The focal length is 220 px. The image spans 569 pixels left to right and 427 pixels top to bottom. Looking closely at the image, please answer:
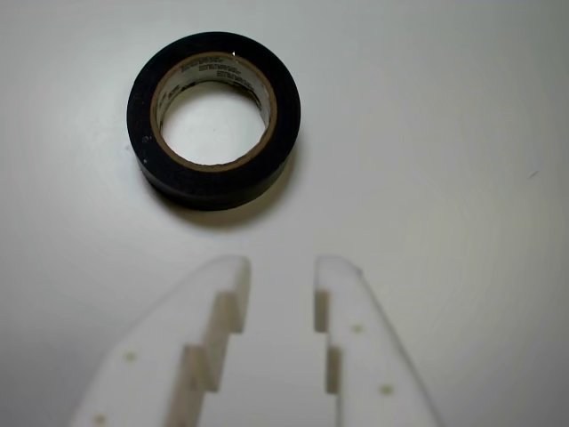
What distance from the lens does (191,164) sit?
16.7cm

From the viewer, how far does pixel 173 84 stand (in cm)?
18.4

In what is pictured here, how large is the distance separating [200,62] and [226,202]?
0.395 feet

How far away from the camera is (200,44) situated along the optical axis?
0.587 ft

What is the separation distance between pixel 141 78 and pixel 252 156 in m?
0.11

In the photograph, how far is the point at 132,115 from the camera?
16.9cm

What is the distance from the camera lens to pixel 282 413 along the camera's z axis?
0.17 m

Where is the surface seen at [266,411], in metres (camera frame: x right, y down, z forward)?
(-0.009, 0.151, 0.167)

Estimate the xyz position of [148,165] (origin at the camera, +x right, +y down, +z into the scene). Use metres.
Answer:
(-0.098, -0.036, 0.165)

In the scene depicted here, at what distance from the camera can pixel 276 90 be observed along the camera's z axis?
17.7cm

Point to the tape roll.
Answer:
(214,118)

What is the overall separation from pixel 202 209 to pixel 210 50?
131 mm

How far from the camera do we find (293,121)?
175mm

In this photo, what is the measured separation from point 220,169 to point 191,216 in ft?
0.16

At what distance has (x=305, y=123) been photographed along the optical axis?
19.9 cm
